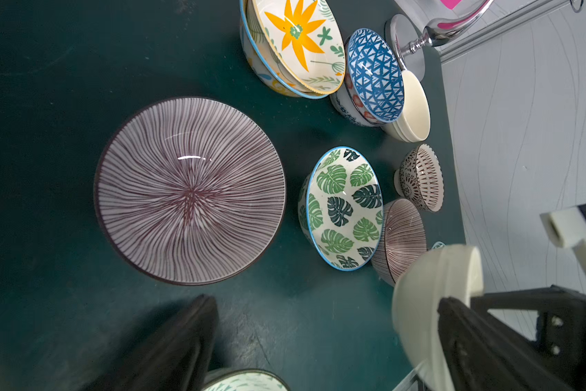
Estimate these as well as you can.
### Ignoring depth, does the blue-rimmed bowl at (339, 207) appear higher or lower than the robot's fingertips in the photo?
Higher

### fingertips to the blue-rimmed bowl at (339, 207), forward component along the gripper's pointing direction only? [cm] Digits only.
18.5

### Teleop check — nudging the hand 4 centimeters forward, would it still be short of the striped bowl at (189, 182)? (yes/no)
Yes

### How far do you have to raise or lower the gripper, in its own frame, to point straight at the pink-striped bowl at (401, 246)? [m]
down by 0.158

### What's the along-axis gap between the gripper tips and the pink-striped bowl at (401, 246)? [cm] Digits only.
21.1

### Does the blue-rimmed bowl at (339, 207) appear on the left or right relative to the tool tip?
right

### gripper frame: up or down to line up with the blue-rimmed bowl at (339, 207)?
down

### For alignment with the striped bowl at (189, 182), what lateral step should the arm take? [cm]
left by 10.7

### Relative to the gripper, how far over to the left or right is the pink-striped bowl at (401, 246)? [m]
right by 0.113

